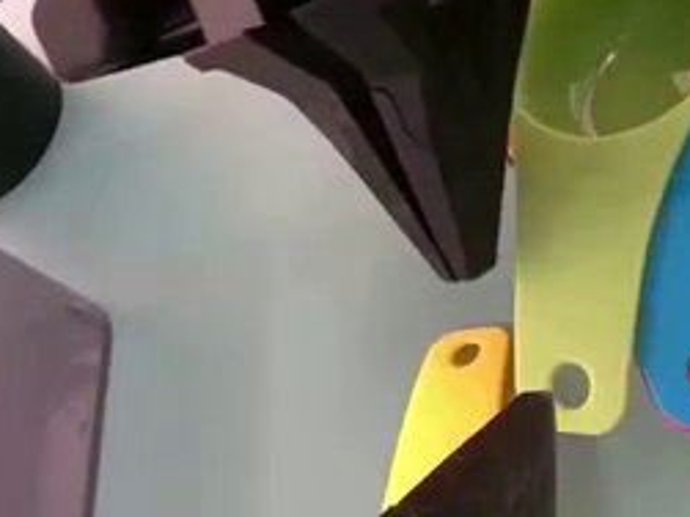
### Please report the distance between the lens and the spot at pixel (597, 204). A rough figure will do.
About 206 millimetres.

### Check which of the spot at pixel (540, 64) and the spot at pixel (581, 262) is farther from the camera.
The spot at pixel (540, 64).

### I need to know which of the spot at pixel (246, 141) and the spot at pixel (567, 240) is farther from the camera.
The spot at pixel (246, 141).

